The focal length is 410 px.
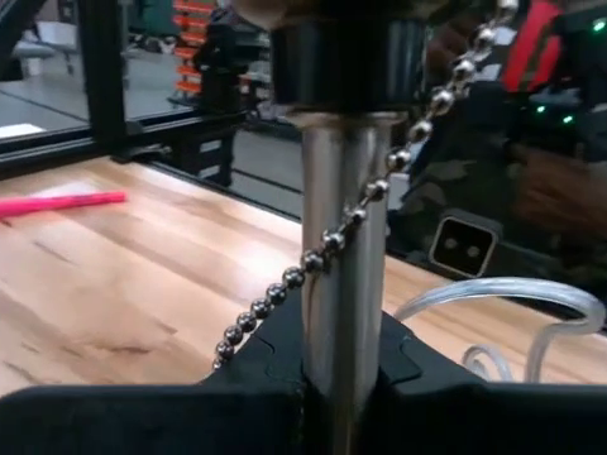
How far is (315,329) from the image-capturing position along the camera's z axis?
0.06m

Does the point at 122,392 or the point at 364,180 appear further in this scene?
the point at 364,180

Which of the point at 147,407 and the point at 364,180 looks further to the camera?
the point at 364,180

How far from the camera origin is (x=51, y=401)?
0.03 metres

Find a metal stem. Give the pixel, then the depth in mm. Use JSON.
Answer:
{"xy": [347, 303], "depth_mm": 59}

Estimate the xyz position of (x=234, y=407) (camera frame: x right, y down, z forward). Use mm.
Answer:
(-6, 15, 35)

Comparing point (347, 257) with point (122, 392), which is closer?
point (122, 392)

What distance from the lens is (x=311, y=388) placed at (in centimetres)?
6.3

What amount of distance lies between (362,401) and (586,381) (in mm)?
294

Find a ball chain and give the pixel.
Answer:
[310,258]

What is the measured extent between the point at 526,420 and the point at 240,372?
3.8cm

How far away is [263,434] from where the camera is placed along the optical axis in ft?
0.12

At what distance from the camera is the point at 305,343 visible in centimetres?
6.4

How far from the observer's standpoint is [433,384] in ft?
0.19

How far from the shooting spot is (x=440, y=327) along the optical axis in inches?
12.20

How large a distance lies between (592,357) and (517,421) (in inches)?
13.20

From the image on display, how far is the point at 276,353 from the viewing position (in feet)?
0.22

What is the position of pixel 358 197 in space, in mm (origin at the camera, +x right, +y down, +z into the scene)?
(7, -4, 55)
